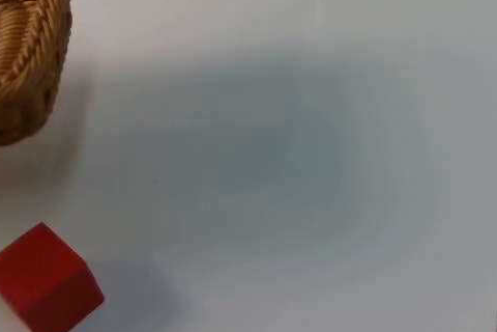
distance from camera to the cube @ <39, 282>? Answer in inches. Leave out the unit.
15.4

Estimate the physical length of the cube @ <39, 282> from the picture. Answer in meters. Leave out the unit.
0.068

